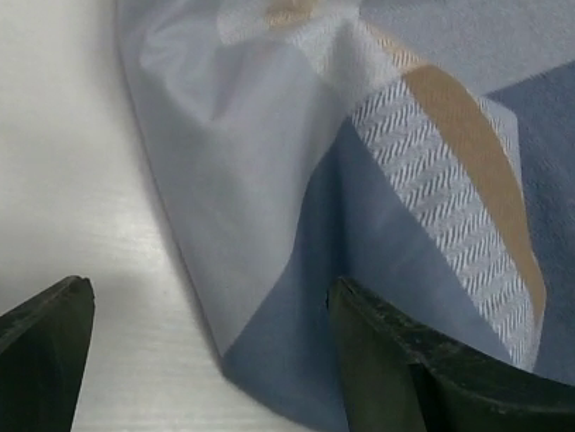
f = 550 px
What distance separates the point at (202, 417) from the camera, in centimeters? The point at (202, 417) sits about 21.1 cm away.
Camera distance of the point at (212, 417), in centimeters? Looks like 21.3 cm.
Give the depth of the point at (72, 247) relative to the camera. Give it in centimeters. Its depth is about 18.7 cm.
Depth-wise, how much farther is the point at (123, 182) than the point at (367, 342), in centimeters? Something like 8.0 cm.
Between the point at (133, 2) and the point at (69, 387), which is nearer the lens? The point at (69, 387).
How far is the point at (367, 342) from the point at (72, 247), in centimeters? Close to 11.6 cm.
